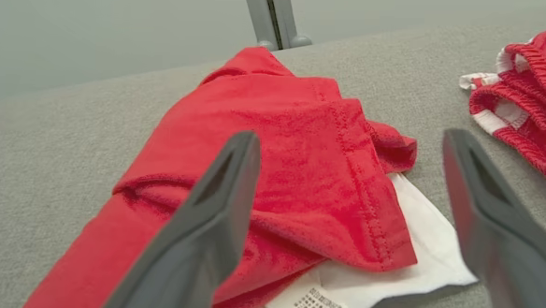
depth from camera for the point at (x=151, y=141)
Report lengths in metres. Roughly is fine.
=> 0.28 m.
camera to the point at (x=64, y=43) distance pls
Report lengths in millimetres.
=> 894 mm.
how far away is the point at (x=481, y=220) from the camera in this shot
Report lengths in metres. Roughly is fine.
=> 0.08 m.
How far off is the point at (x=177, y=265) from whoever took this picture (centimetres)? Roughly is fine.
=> 8 cm.
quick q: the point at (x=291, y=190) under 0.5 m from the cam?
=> Yes.
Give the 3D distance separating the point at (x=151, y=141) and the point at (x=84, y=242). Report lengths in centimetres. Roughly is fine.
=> 6 cm.
